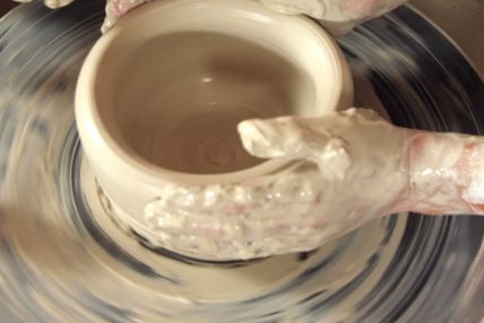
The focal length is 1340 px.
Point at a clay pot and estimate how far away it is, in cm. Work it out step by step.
Location: (198, 93)
Edge pixels: (83, 147), (325, 32)
Span in the image = sqrt((325 - 83)**2 + (147 - 32)**2) = 268 px
Physical span ~ 15.9 cm
Distance = focal length * physical span / span in the image = 1340 * 15.9 / 268 = 79.5 cm
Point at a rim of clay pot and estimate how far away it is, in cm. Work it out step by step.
Location: (224, 5)
Edge pixels: (76, 116), (334, 42)
Span in the image = sqrt((334 - 76)**2 + (116 - 42)**2) = 268 px
Physical span ~ 15.1 cm
Distance = focal length * physical span / span in the image = 1340 * 15.1 / 268 = 75.5 cm
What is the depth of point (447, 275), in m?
0.771
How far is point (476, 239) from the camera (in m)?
0.782
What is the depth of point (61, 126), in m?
0.819
